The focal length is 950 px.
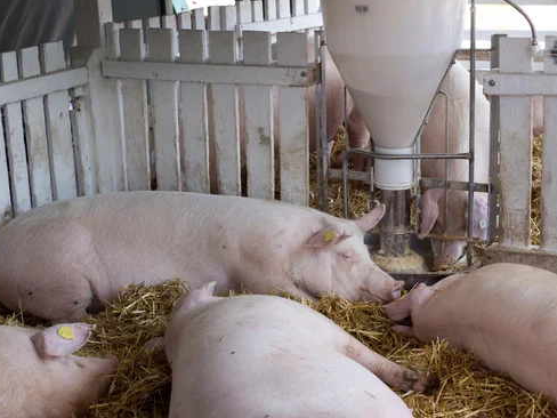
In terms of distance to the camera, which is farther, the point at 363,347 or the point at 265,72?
the point at 265,72

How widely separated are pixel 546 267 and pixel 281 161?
152 centimetres

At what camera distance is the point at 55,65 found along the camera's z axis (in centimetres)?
544

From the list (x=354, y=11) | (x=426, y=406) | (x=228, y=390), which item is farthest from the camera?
(x=354, y=11)

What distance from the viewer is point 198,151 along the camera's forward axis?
18.0ft

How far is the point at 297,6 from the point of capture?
25.4 ft

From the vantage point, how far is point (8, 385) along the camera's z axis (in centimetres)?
329

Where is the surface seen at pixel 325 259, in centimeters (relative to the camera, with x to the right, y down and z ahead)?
(23, 24, 459)

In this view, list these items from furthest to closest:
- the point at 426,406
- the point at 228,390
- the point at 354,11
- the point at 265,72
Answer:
the point at 265,72 → the point at 354,11 → the point at 426,406 → the point at 228,390

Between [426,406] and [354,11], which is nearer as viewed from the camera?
[426,406]

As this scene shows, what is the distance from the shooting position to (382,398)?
9.84 feet

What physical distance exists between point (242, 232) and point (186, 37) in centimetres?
137

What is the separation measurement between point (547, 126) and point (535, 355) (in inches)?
62.0

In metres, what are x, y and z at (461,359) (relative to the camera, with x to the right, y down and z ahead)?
(0.73, 0.59, 3.77)

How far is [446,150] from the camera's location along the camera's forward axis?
5198mm

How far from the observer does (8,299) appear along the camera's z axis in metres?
4.67

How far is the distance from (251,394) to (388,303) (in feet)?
6.01

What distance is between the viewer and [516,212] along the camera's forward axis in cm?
484

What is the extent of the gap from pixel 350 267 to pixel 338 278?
79 mm

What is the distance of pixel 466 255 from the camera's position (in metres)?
5.26

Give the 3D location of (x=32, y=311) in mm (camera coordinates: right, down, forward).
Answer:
(-1201, 499, 4649)

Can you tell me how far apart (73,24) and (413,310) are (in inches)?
249
